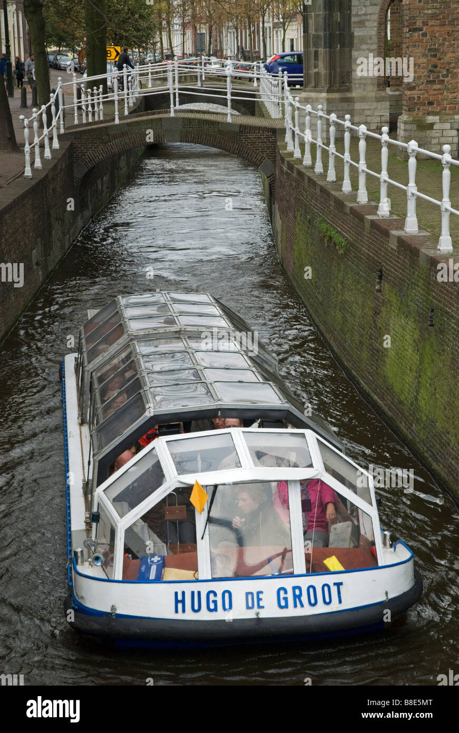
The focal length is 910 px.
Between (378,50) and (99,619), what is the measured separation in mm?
20393

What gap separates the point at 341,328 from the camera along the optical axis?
1497cm

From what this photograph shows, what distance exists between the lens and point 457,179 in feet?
51.0

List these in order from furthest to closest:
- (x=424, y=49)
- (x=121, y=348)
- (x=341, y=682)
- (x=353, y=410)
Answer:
(x=424, y=49) → (x=353, y=410) → (x=121, y=348) → (x=341, y=682)

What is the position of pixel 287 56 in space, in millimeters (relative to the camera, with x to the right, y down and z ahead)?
(3020, -16229, 47625)

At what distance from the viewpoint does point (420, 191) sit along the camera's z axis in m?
14.5

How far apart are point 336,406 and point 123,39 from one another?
3371 centimetres

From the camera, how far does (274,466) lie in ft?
26.3

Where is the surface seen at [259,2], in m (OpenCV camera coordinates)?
(2.11, -25.25, 63.25)

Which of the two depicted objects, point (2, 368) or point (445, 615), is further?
point (2, 368)

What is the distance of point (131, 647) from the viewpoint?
7.82m

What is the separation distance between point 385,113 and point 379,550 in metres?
18.9

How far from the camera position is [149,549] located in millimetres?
7895

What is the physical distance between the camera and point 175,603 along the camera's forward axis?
755 centimetres

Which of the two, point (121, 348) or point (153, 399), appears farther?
point (121, 348)

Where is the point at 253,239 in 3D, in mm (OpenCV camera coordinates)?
(657, -3487, 24938)

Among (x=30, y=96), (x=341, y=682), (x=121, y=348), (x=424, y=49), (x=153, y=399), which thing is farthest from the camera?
(x=30, y=96)

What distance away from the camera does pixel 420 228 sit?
39.4 feet

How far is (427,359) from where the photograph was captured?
1075 cm

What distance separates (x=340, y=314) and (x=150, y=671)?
8558 mm

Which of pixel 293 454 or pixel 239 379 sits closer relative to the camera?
pixel 293 454

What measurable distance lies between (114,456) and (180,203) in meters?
22.5

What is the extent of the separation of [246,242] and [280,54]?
26713 mm
